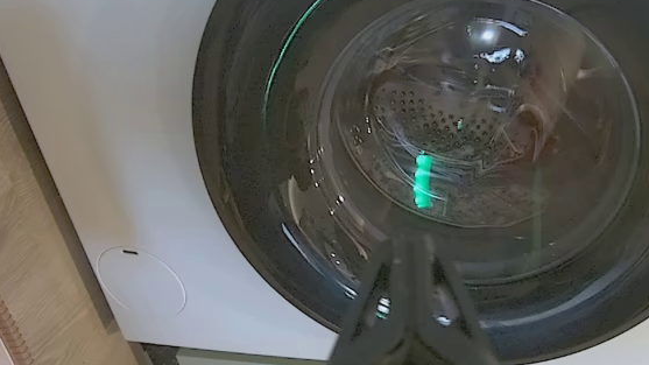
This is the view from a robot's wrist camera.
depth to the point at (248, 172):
0.542m
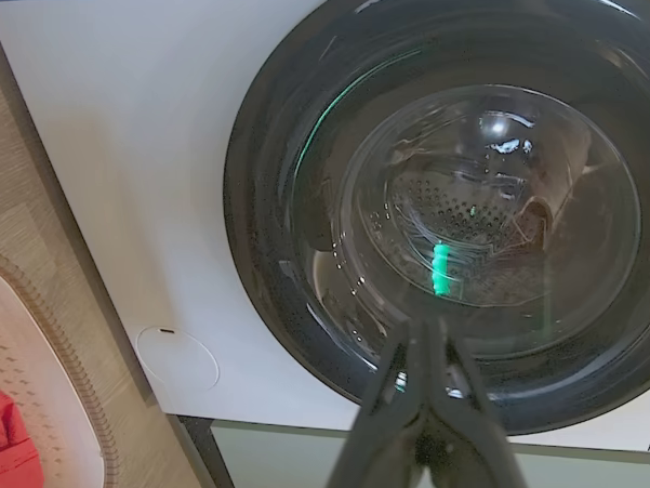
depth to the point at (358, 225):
0.541m
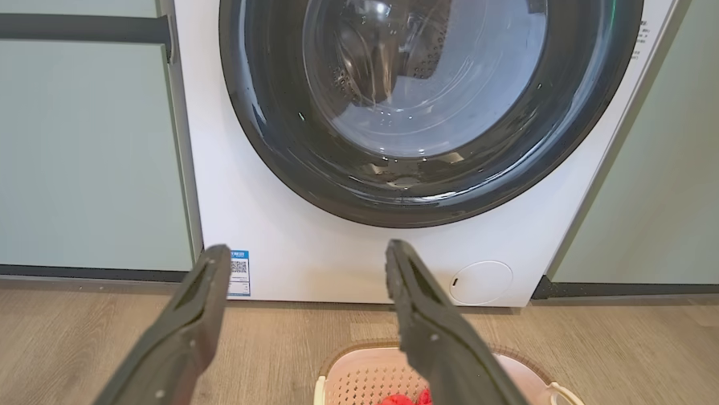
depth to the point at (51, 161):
0.531m
